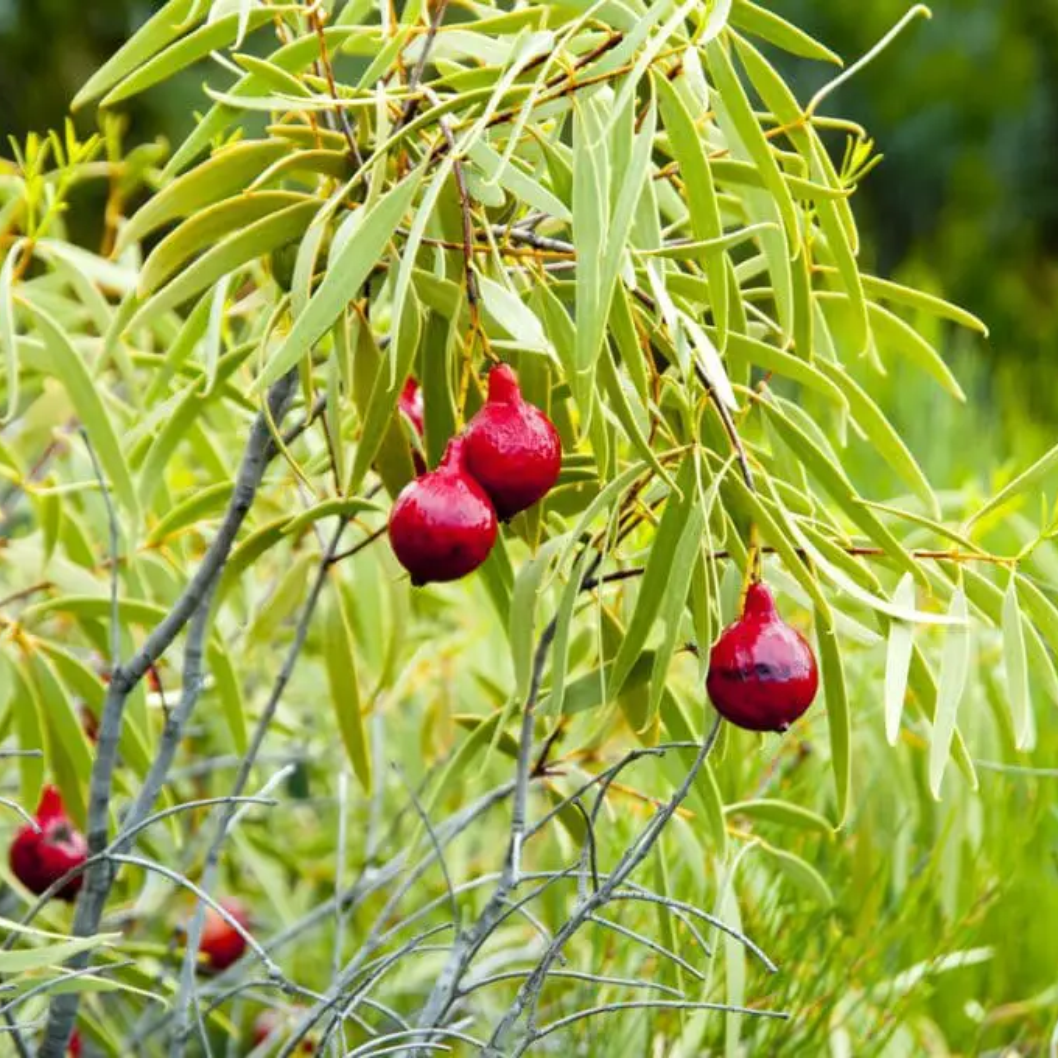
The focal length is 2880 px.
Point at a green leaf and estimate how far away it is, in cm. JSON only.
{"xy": [657, 574], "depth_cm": 69.1}
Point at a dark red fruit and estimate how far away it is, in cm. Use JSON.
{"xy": [512, 447], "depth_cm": 67.2}
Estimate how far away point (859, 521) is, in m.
0.69
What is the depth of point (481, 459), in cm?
67.1
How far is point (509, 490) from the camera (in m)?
0.68
